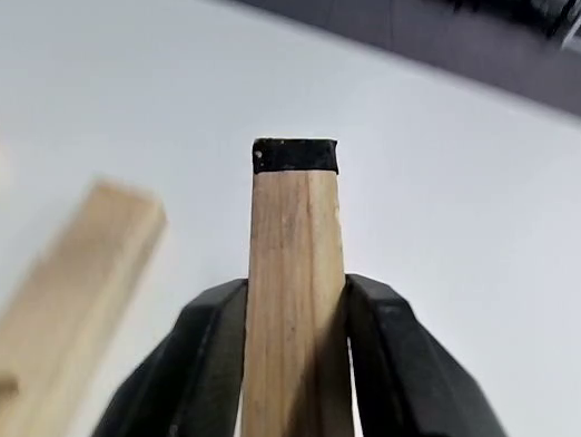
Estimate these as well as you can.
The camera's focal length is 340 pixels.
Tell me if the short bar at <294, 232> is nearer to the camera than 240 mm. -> yes
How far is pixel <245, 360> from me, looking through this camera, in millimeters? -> around 84 mm
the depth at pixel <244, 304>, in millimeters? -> around 91 mm
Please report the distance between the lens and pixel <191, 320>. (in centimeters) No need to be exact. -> around 7 cm
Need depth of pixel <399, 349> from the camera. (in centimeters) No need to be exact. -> around 6 cm
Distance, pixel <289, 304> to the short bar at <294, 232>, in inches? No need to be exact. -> around 1 in
